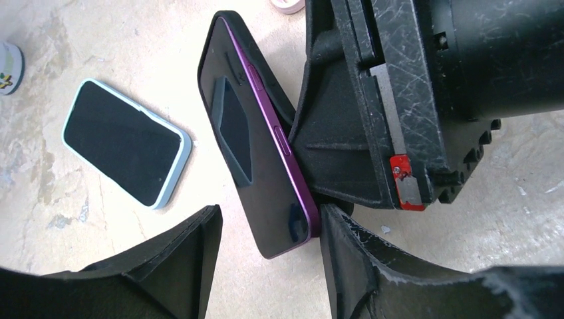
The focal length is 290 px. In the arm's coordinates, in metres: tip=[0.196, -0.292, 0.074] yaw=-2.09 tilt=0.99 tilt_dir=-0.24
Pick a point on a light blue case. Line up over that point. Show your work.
Light blue case: pixel (185, 149)
Where the gripper would land: (276, 209)
Error right in the picture ≈ -0.103 m
Error up in the picture ≈ 0.045 m
Picture right, in the arm's axes = (cos(yaw), sin(yaw)) = (cos(-2.09), sin(-2.09)) = (-0.496, -0.868)
Picture up, in the arm's axes = (-sin(yaw), cos(yaw)) = (0.868, -0.496)
Move = error right · picture right + error up · picture up = -0.103 · (-0.496, -0.868) + 0.045 · (0.868, -0.496) = (0.090, 0.067) m
New position = tip + move = (0.196, -0.292) + (0.090, 0.067) = (0.286, -0.225) m
Length of the move = √(0.090² + 0.067²) = 0.112 m
Lined up to begin with (within 0.02 m)? 0.112 ≥ 0.02, so no
